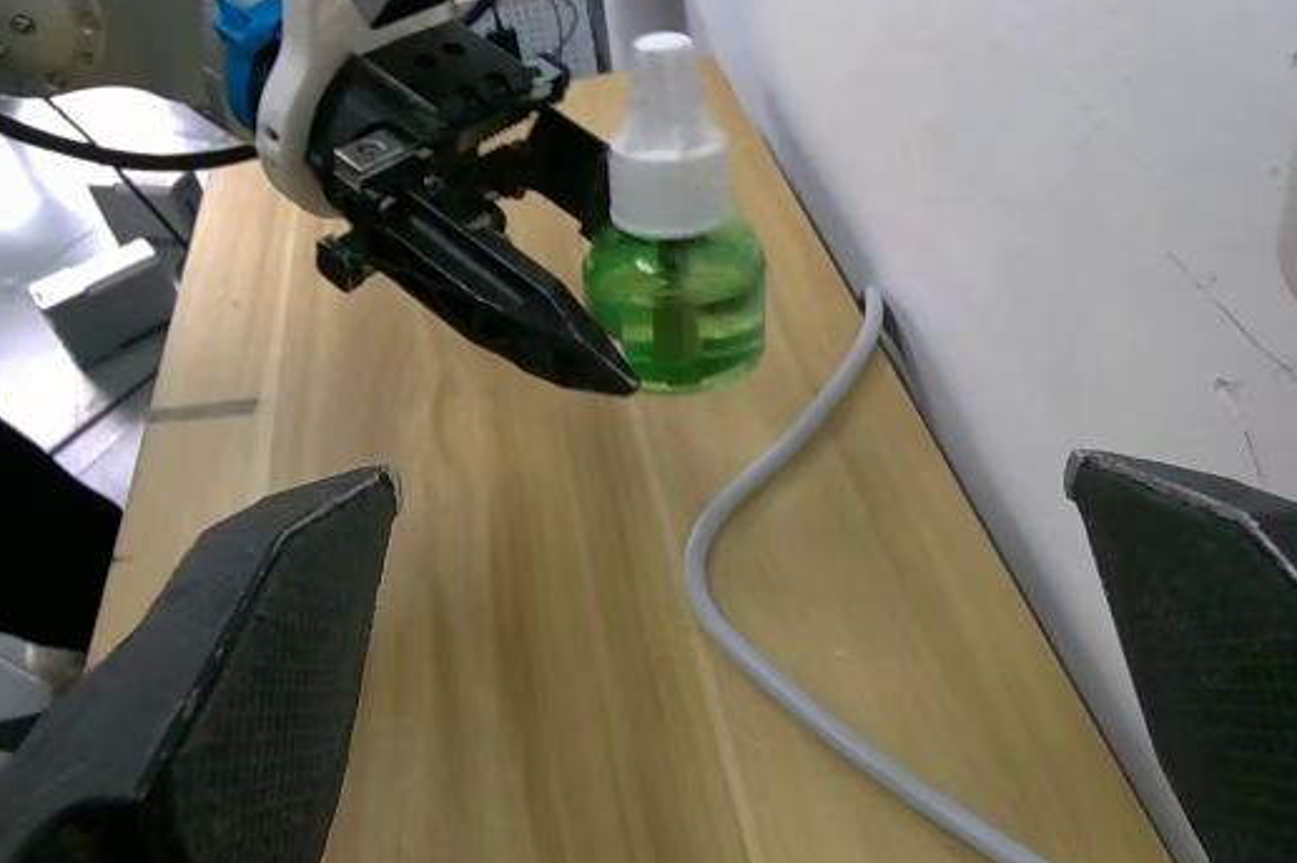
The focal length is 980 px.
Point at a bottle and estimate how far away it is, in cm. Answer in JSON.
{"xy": [673, 272], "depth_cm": 22.4}
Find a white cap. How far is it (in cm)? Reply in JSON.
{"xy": [668, 151], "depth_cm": 21.3}
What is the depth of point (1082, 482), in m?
0.11
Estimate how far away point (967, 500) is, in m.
0.33
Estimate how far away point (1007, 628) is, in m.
0.29
